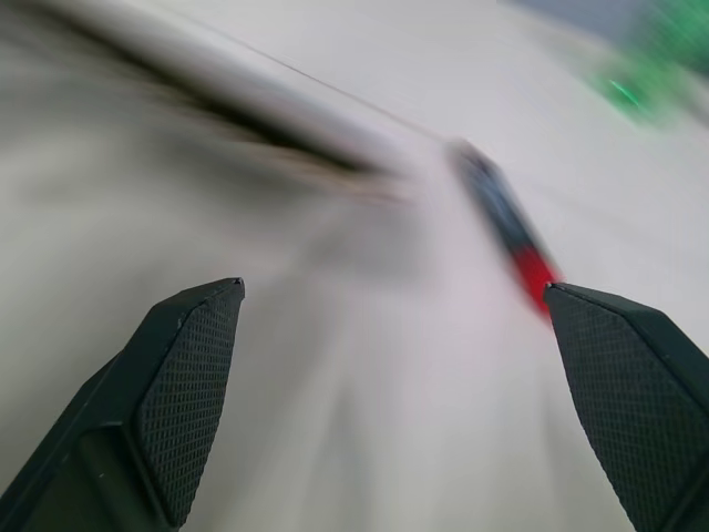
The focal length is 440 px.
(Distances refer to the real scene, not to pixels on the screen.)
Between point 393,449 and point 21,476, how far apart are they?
5.58 inches

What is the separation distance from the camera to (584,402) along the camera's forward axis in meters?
0.085

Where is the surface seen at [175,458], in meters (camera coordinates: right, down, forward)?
(-0.026, 0.029, 0.066)

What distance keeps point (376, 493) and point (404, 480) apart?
13 millimetres

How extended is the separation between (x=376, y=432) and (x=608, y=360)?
0.117 meters

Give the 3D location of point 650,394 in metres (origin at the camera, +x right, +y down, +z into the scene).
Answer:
(0.046, 0.020, 0.066)

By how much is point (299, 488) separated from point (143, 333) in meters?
0.111

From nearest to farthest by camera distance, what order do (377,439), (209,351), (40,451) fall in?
(40,451)
(209,351)
(377,439)

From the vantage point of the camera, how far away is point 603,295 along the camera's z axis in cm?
8.5

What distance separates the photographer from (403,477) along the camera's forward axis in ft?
0.548

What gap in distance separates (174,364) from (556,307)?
0.260ft

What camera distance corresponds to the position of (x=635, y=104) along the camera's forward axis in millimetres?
446

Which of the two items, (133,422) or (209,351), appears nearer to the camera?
(133,422)

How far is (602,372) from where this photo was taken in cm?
7.9

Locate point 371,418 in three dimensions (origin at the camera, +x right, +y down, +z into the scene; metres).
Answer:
(0.009, 0.063, 0.180)

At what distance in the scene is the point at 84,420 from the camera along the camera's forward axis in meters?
0.056

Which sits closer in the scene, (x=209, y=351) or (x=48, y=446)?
(x=48, y=446)

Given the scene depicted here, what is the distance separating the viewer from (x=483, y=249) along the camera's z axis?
0.265m

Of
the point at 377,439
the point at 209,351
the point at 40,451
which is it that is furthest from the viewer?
the point at 377,439

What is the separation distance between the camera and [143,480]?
60mm

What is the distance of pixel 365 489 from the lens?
161 mm

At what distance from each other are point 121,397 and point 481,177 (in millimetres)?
273
